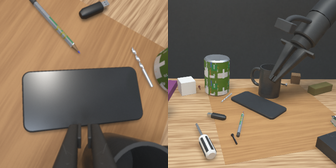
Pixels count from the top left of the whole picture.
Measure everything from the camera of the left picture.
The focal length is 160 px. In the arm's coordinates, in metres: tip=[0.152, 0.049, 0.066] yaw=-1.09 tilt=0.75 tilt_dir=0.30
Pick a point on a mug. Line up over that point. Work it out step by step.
Mug: pixel (142, 153)
Spot straight below the gripper: (75, 125)
Offset right in the picture ≈ 0.070 m
Offset up in the picture ≈ -0.028 m
Picture right, in the arm's axes = (cos(yaw), sin(yaw)) = (cos(-1.09), sin(-1.09)) = (0.462, -0.887)
Picture up, in the arm's axes = (-sin(yaw), cos(yaw)) = (0.887, 0.462)
Move = offset right × picture right + offset up × picture up = 0.070 × (0.462, -0.887) + (-0.028) × (0.887, 0.462) = (0.008, -0.075) m
New position = tip + move = (0.152, 0.049) + (0.008, -0.075) = (0.160, -0.026) m
Length of the move = √(0.008² + (-0.075)²) = 0.075 m
Already lined up (within 0.02 m)? 0.075 ≥ 0.02, so no
